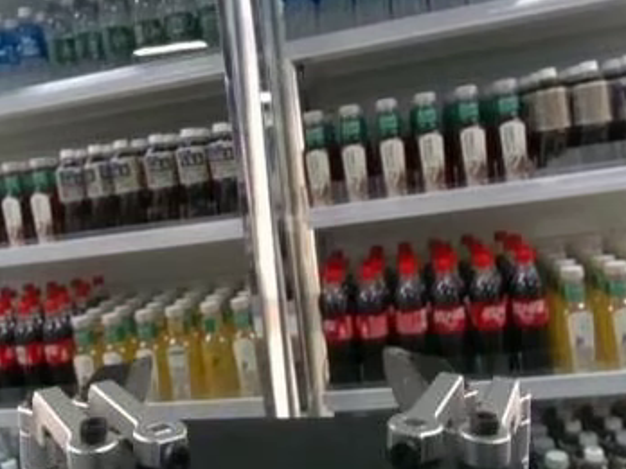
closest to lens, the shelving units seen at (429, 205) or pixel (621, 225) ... the shelving units seen at (429, 205)
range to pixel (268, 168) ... 1055 mm
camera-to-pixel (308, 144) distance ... 1173 mm
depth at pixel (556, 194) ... 1109 mm
